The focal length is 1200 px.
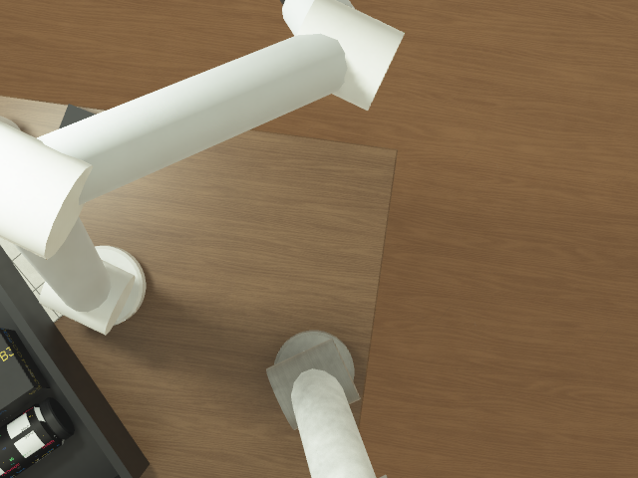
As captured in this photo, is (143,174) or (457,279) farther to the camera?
(457,279)

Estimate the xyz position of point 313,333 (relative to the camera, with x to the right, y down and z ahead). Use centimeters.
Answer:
(-0.7, 12.0, 152.9)

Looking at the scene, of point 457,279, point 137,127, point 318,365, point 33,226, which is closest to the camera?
point 33,226

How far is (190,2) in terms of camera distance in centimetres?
250.8

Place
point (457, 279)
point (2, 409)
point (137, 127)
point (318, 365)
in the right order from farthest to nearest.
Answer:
point (457, 279)
point (2, 409)
point (318, 365)
point (137, 127)

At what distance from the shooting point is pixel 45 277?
1171mm

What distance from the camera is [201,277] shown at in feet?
5.12

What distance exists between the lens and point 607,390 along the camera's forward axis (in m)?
2.51

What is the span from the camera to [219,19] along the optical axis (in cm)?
250.8

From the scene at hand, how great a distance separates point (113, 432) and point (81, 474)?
109 mm

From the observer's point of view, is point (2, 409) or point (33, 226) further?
point (2, 409)

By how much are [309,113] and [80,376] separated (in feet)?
3.69

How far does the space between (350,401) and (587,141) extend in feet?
4.25

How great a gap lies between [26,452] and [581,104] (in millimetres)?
1468

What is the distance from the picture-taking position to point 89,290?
1271 millimetres

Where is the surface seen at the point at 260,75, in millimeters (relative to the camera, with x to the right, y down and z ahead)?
(-49, -139, 1017)

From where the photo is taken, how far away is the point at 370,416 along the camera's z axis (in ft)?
8.23

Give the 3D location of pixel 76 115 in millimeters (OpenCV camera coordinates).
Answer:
(-307, -157, 1519)

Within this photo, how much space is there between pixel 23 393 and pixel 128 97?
1.14 meters

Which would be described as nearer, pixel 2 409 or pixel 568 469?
pixel 2 409

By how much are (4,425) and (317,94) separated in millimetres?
703

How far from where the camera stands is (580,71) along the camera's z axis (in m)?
2.51

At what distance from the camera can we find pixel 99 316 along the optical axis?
139.9 centimetres
